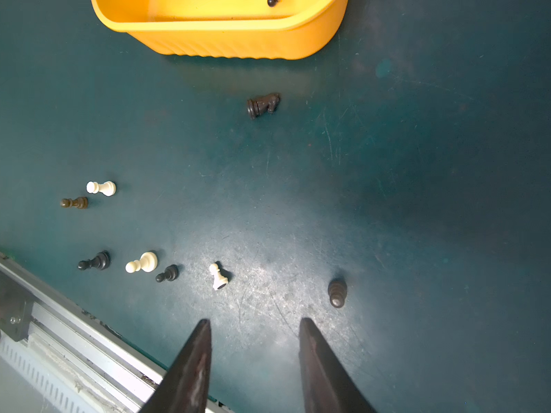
For 'the gripper does not have the brown pawn on its ___ side' to be inaccurate in the camera view, which word goes in the blank, left or right?
Right

Compared with the brown pawn, does the dark knight have more room between it and the photo's top edge?
No

Which way should the gripper move sideways to bump into the brown pawn, left or right, from the camera's view?
Right

